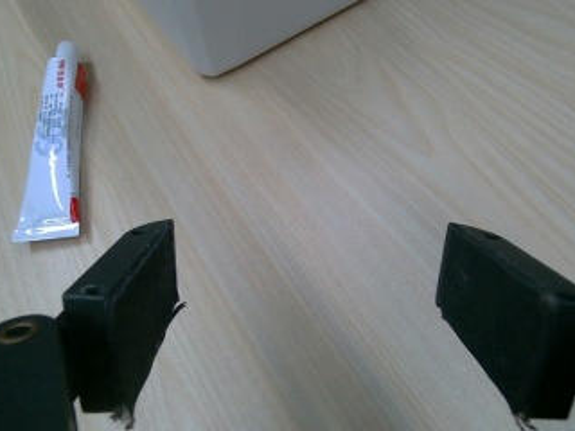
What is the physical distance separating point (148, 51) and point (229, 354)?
0.205 meters

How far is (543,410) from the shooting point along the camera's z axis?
0.238 ft

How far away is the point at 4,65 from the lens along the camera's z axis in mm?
261

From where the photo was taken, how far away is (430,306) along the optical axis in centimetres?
17.9

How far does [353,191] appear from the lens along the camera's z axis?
20.6cm

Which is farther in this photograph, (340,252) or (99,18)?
(99,18)

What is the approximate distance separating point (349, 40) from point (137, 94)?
0.460 feet

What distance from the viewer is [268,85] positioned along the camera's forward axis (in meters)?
0.241

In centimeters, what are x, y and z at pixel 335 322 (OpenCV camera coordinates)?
(2.1, 4.8, 17.8)

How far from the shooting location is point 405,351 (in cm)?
17.1

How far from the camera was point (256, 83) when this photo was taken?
0.242 m

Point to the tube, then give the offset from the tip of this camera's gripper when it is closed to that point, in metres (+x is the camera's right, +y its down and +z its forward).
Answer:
[54,142], offset (-0.132, -0.047, 0.097)

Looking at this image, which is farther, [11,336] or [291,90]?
[291,90]

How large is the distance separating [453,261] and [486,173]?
0.438 ft

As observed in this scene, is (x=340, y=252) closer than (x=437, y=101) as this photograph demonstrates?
Yes

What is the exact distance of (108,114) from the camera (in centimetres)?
23.7

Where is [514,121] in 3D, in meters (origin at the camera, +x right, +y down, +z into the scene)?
(0.126, -0.052, 0.221)

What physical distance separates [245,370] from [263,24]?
0.189 meters
